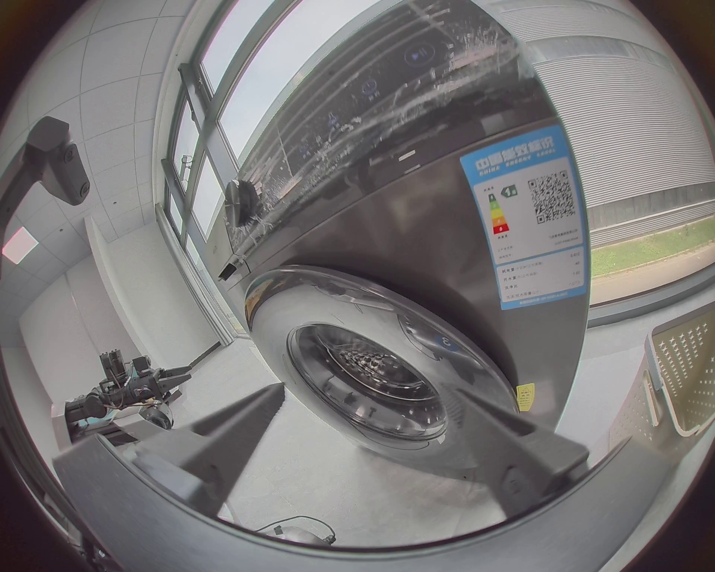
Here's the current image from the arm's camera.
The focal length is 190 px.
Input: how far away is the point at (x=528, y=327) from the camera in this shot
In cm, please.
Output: approximately 11.7cm
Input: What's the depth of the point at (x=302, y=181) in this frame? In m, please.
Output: approximately 0.146m
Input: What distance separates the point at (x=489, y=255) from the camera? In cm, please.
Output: approximately 11.2cm
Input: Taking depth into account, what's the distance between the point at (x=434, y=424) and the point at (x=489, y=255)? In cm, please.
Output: approximately 32.9cm
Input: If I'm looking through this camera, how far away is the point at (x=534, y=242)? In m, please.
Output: approximately 0.092m
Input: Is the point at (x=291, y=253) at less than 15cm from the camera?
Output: no
